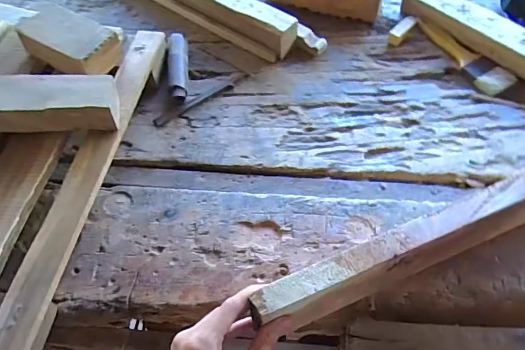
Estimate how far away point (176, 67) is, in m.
0.592
